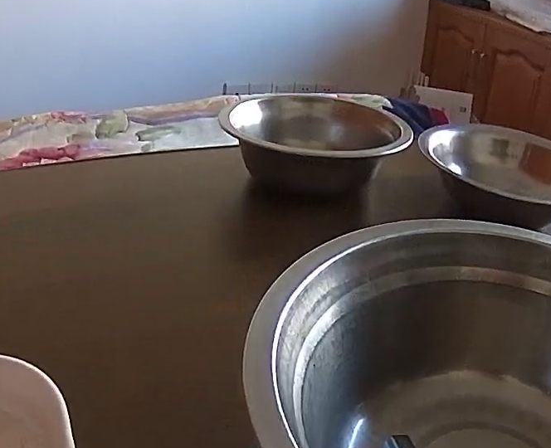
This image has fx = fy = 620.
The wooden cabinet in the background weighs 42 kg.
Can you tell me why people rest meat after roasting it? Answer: Resting lets the juices settle, so less of them run out when the meat is cut.
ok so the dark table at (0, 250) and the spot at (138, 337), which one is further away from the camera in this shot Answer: The dark table at (0, 250)
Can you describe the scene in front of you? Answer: I see a dark brown table with shiny metal bowls on it and part of a pale, rounded object at the lower left. Behind the table there is a floral fabric, a plain pale wall and a wooden cabinet.
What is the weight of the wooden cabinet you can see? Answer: The wooden cabinet weighs 42 kg.
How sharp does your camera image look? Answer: Slightly soft, with limited fine detail.
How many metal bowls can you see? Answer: Three.
